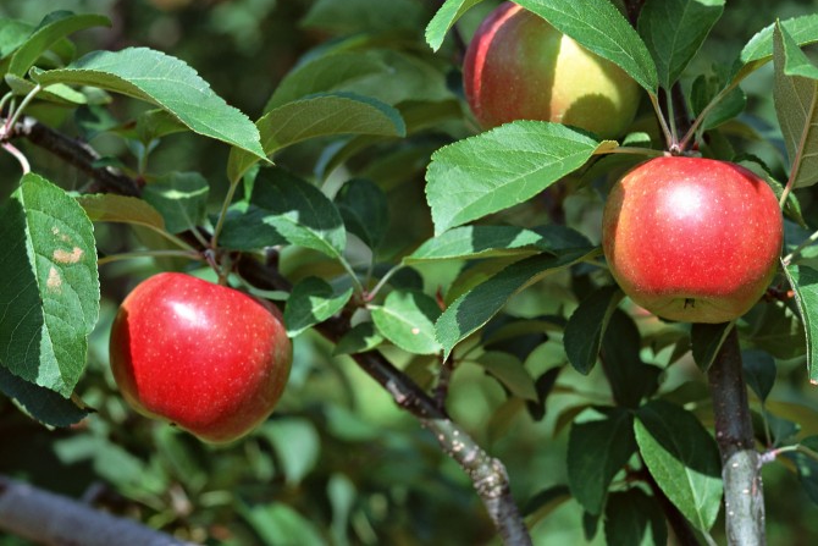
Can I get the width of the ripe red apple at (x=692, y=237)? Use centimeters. 6.9
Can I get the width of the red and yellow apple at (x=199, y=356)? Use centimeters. 7.7
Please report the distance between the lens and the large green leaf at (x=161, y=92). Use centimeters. 67.1
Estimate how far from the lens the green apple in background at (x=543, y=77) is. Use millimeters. 721
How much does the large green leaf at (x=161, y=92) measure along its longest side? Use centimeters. 9.2
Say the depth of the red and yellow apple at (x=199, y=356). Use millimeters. 737
